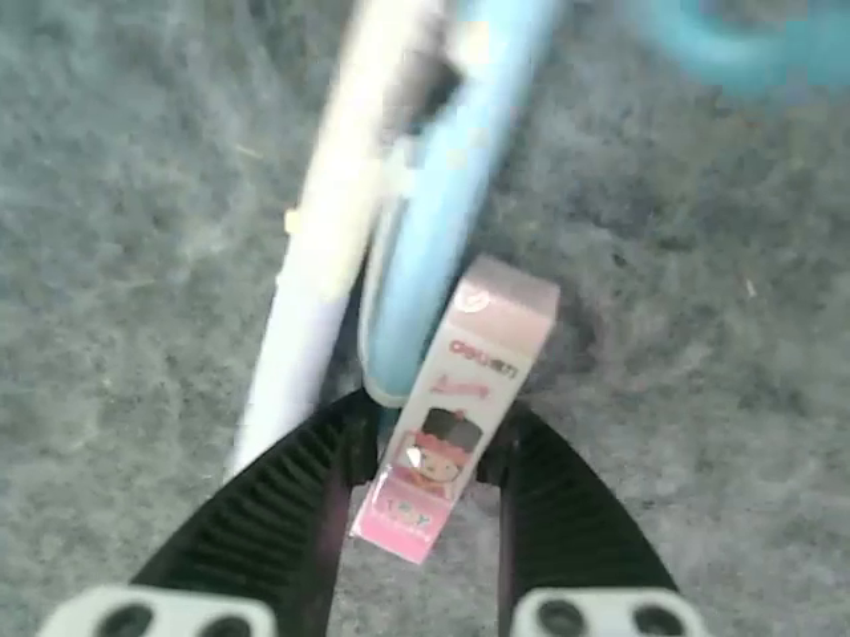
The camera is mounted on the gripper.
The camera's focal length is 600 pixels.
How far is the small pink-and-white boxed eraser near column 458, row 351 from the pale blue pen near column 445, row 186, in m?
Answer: 0.027 m
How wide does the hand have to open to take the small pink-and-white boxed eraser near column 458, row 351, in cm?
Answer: 1.6 cm
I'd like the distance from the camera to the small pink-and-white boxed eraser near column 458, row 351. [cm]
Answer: 10.1 cm
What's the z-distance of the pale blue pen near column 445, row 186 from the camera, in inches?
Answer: 3.7 in
